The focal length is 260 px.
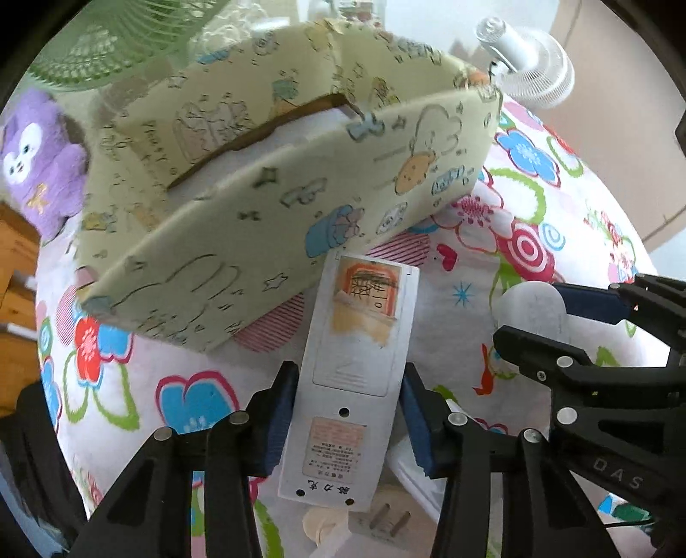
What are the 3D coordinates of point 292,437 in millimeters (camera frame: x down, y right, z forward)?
(56, -22, 95)

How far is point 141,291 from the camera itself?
0.065 metres

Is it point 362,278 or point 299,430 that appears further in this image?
point 362,278

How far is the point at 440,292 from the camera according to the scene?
153 mm

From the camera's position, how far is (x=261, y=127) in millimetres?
176

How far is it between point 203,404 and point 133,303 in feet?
0.309

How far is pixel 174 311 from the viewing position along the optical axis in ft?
0.281

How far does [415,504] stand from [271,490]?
3.27 inches

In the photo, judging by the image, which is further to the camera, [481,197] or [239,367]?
[481,197]

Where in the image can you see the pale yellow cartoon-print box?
(274, 206)

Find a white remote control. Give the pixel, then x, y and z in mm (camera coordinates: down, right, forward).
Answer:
(358,373), at (30, 5, 106)

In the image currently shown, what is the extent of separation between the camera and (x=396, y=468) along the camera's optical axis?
104mm

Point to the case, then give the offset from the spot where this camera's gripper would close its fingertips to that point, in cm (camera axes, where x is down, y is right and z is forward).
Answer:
(534, 307), offset (-3.1, 10.0, -1.7)

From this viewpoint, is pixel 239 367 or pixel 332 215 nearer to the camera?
pixel 332 215

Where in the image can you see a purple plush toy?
[38,158]

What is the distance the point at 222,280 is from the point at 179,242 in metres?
0.028

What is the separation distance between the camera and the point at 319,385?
0.340 feet

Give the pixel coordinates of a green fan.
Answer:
[112,38]

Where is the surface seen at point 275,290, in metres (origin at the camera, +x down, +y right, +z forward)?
(-0.004, -0.034, 0.123)

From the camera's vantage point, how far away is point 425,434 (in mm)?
70

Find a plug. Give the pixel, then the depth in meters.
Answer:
(386, 521), 0.108 meters

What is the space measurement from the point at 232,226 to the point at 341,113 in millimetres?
190

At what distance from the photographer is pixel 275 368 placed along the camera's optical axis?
0.142 metres
